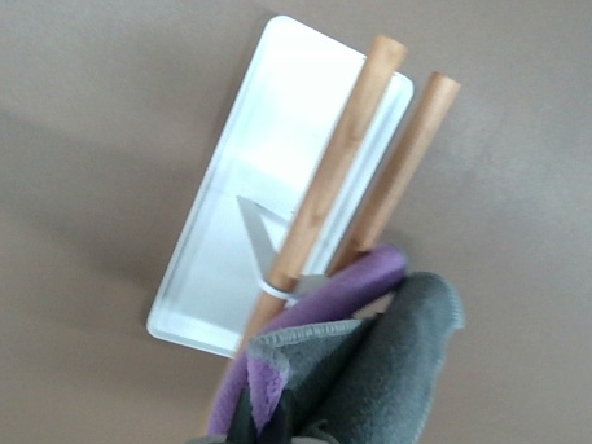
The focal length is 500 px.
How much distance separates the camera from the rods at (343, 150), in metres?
0.22 m
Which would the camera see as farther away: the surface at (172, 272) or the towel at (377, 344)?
The surface at (172, 272)
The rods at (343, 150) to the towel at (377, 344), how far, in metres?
0.08 m
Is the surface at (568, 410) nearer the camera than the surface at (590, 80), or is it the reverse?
The surface at (590, 80)
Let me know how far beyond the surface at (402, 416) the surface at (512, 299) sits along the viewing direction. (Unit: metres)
0.25 m
